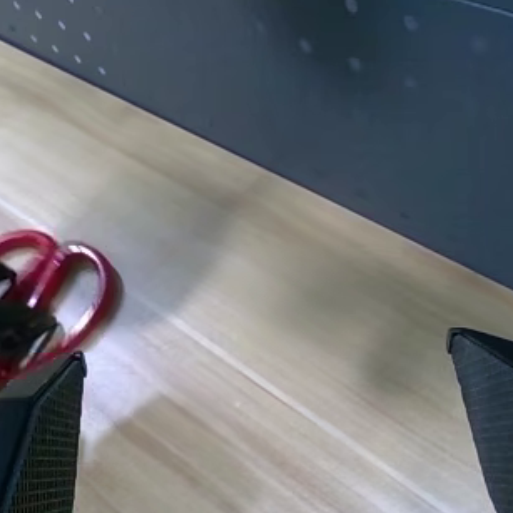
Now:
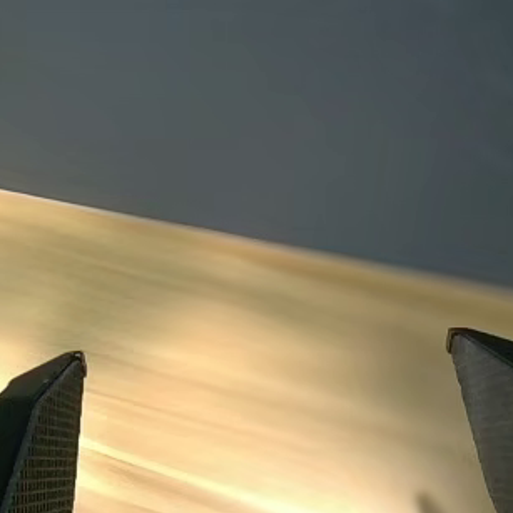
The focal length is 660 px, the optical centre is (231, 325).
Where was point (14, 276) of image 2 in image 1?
[328, 308]
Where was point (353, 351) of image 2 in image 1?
out of view
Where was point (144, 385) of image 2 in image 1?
[439, 447]
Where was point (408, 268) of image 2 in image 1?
out of view
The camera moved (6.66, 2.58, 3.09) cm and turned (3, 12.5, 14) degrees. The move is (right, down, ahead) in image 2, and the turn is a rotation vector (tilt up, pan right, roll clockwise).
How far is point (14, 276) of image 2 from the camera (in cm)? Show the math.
Match in image 1: (328, 308)
Lens distortion: small
Without the rotation = (328, 308) rotated by (-3, -12.5, -14) degrees = (182, 337)
Parallax in x = 182 - 14 = 168 px
Pixels from centre = 182 - 231 = -49 px
Depth = (focal length * move right - pixels from centre * move ahead) / parallax = (660 * 6.66 - (-49) * 3.09) / 168 = (4395.6 - (-151.41)) / 168 = 4547.01 / 168 = 27.1 cm
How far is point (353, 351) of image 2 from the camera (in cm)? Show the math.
Match in image 1: out of view, so can't triangulate
Depth: about 23.2 cm
